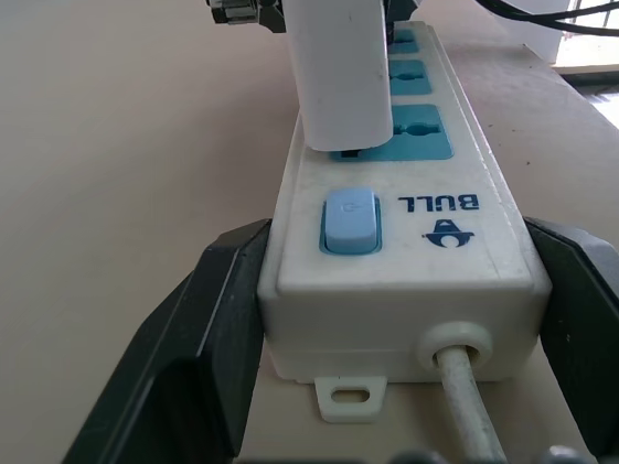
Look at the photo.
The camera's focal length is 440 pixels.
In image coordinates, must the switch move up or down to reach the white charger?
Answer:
up
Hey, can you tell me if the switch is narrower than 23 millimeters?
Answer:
yes
